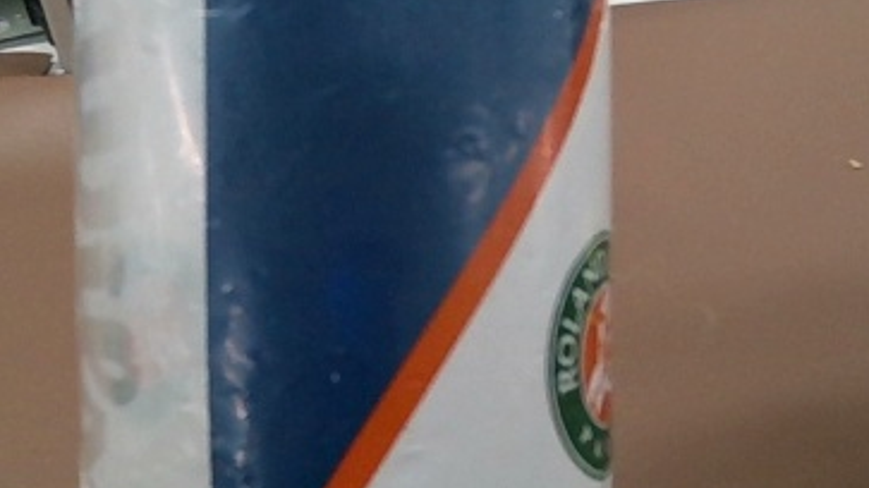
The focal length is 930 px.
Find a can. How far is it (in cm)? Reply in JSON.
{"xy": [341, 65], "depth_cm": 9.2}
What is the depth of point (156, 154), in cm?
9.7
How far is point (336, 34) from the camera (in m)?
0.092
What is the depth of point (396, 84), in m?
0.093
